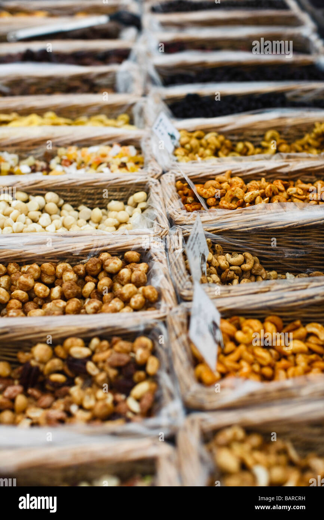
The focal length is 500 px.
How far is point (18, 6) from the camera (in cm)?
117.9
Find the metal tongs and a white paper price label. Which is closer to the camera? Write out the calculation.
Metal tongs: at (75, 25), depth ≈ 105.2 cm
White paper price label: at (205, 326), depth ≈ 47.4 cm
Depths: 47.4 < 105.2
Closer: white paper price label
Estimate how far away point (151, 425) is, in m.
0.429
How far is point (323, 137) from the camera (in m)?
0.754
